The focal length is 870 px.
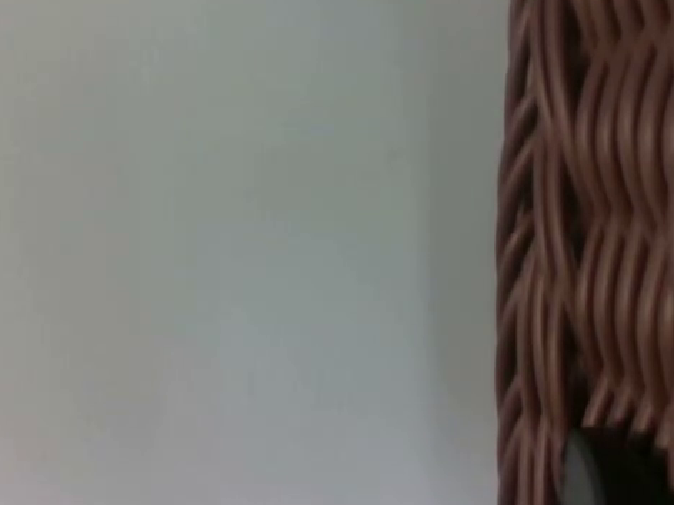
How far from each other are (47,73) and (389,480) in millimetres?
171

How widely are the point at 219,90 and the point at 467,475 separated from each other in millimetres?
161

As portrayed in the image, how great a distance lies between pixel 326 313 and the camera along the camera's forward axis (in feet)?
0.942

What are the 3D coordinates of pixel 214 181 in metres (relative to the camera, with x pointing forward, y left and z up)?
(0.268, 0.038, 0.022)

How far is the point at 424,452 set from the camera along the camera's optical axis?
0.307m

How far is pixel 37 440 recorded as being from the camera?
24.7cm

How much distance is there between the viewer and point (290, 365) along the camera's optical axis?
28.2cm

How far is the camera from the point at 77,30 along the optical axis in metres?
0.248

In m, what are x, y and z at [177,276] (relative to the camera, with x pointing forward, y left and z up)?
(0.264, 0.048, -0.007)

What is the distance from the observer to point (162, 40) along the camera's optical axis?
0.259m

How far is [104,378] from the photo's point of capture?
255 millimetres

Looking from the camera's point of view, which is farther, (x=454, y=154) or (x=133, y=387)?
(x=454, y=154)

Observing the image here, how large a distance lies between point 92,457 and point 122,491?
0.047ft

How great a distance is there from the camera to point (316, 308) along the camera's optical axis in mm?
285

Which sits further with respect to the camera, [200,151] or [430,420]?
[430,420]

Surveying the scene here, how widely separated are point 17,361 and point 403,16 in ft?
0.538

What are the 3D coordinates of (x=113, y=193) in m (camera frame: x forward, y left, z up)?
(0.254, 0.065, 0.017)

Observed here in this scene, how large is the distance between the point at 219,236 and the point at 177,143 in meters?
0.031

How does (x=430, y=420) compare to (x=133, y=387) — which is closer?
(x=133, y=387)

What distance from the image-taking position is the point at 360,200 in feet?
0.952

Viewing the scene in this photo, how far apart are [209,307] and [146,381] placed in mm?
29
